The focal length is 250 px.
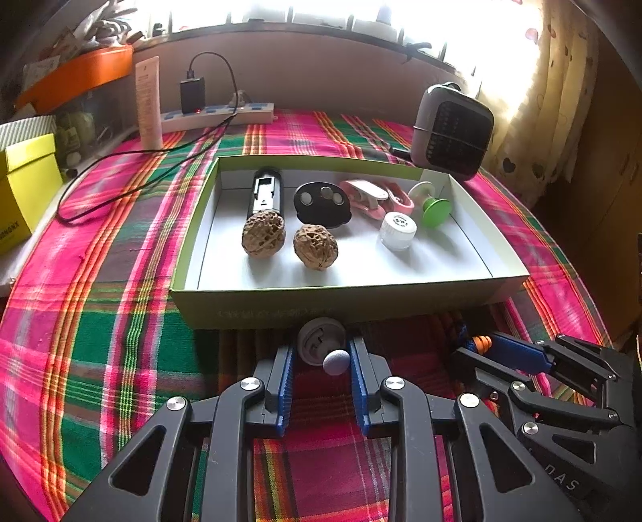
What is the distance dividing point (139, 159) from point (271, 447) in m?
0.369

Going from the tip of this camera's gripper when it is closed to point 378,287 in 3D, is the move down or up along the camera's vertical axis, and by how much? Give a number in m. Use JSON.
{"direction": "up", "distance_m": 0.028}

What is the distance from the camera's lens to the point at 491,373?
0.097 metres

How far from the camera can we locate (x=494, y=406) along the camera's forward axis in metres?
0.109

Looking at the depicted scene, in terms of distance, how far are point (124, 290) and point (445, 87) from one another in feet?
1.333

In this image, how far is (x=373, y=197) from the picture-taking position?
189mm

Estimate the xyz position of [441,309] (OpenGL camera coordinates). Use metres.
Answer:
(0.080, -0.024, -0.148)

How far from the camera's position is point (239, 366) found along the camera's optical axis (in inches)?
4.58

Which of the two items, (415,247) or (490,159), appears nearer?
(415,247)

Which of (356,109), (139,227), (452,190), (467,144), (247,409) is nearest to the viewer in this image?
(247,409)

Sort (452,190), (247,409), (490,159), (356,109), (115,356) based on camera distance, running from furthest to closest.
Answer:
(490,159)
(356,109)
(452,190)
(115,356)
(247,409)

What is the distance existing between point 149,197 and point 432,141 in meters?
0.345

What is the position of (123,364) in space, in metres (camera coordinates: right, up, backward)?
(-0.112, -0.053, -0.101)

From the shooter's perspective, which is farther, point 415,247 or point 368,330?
point 415,247

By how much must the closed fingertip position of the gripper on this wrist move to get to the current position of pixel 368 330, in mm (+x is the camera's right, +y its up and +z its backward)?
(28, 1, -9)

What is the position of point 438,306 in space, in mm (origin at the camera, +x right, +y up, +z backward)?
(75, -22, -144)

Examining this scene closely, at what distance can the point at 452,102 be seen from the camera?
228mm

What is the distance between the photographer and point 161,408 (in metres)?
0.060

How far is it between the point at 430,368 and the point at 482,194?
0.317 meters

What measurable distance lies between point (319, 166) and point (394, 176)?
7.7 cm

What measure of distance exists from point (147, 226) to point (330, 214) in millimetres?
156

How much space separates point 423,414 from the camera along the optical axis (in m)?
0.061

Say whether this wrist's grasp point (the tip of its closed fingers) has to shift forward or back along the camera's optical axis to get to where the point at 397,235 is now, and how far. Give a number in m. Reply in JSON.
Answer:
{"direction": "forward", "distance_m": 0.045}

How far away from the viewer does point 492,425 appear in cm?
5.0

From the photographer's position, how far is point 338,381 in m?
0.118

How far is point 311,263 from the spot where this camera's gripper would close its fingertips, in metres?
0.044

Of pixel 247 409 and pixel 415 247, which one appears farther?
pixel 415 247
